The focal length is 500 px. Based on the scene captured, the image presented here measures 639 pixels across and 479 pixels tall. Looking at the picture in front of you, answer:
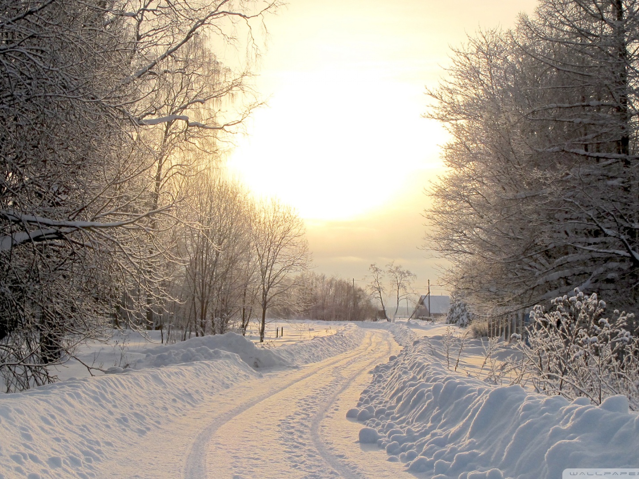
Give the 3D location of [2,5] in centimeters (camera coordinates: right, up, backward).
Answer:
(-432, 319, -665)

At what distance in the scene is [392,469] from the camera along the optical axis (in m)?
5.69

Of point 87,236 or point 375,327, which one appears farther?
point 375,327

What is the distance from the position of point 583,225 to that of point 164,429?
41.3 ft

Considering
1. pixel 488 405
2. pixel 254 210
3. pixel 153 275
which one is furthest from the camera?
pixel 254 210

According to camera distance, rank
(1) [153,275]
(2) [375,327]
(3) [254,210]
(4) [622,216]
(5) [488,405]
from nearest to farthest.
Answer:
(5) [488,405] < (1) [153,275] < (4) [622,216] < (3) [254,210] < (2) [375,327]

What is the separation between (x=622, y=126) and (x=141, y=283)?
14.3 metres

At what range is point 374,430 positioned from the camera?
23.2ft

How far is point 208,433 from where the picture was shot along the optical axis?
7.37 m

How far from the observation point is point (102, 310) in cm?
967

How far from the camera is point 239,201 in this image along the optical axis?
2857cm

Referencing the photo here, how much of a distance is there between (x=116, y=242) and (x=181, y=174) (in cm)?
673

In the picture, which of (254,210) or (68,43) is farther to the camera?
(254,210)

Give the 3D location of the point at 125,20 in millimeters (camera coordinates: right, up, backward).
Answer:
(-4426, 4995, -11230)

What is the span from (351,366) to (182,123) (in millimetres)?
9438

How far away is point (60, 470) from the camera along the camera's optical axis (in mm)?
5283

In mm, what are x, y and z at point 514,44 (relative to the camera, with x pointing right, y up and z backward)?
(6891, 6918, -18182)

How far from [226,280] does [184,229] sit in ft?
54.4

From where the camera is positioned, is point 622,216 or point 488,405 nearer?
point 488,405

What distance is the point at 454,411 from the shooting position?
677 cm

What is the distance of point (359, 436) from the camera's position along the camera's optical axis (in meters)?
6.98

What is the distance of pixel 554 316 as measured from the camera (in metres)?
7.89

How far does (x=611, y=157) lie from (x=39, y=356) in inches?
608
